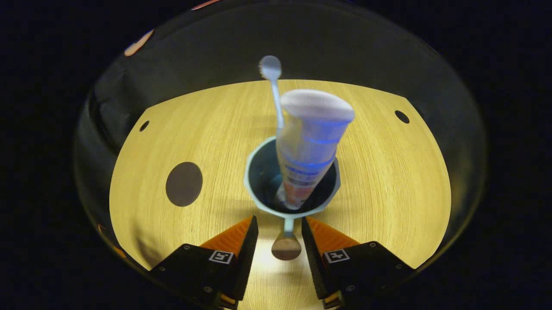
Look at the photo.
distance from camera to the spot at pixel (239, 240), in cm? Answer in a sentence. Relative to the camera, the spot at pixel (239, 240) sits at a depth of 9.2 cm.
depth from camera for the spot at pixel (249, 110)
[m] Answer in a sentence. The distance from the camera to the spot at pixel (249, 110) is 0.258 m.
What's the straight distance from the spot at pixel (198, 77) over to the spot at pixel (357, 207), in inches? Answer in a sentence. The direct distance between the spot at pixel (198, 77) and the spot at pixel (357, 207) works out to 20.1 in.
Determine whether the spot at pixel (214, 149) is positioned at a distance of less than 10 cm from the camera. No.
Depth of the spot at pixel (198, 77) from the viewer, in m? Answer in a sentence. Relative to the camera, the spot at pixel (198, 77) sits at a depth of 0.288 m.
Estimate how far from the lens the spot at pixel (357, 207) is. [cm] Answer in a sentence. From the lens, the spot at pixel (357, 207) is about 16.0 cm away.
